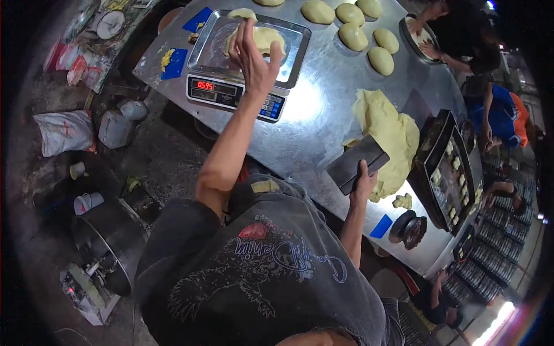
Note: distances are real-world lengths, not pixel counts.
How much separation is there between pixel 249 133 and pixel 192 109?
0.32 metres

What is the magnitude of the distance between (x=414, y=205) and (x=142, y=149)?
211.2 centimetres

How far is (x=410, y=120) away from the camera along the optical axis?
1.983 ft

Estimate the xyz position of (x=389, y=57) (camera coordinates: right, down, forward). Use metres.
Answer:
(0.454, -0.494, 0.499)

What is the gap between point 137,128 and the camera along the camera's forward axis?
1226 mm

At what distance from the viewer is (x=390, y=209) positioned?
74.6 cm

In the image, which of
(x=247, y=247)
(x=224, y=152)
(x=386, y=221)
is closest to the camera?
(x=247, y=247)

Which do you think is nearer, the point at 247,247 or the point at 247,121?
the point at 247,247

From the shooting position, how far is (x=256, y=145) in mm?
595

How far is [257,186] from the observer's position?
46.8cm

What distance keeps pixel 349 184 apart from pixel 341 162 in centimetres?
7.3

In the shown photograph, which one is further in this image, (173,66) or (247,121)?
(173,66)

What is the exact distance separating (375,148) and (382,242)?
0.56m

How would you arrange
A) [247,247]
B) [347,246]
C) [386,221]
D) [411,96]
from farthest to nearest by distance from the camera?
1. [386,221]
2. [411,96]
3. [347,246]
4. [247,247]

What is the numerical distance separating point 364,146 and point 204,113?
1.789ft

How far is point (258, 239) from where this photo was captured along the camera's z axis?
22.4 cm

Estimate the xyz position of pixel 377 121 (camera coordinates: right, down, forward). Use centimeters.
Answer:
(36.1, -20.4, 55.7)

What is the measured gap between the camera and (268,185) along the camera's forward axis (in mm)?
475

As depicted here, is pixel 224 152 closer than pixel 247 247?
No

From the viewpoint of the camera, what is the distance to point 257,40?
14.95 inches

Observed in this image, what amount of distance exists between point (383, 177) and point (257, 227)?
55.0 cm

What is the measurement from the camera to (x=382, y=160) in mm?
505

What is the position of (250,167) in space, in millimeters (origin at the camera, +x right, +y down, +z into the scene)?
(-98, -32, 606)
